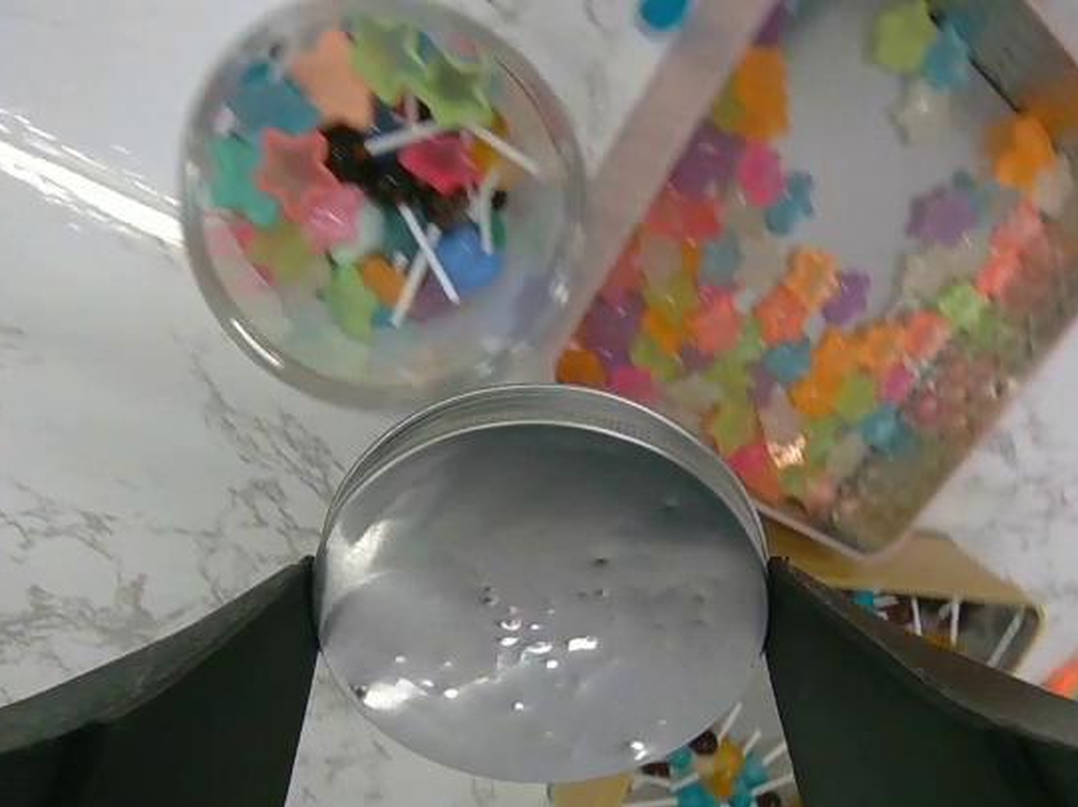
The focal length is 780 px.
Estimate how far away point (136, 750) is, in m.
0.080
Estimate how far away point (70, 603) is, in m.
0.278
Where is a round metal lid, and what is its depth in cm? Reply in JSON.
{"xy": [516, 537], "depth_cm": 13.7}
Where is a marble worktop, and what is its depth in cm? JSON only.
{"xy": [78, 438], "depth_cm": 25.4}
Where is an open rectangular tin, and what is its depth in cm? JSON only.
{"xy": [838, 150], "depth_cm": 27.8}
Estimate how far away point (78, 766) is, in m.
0.070
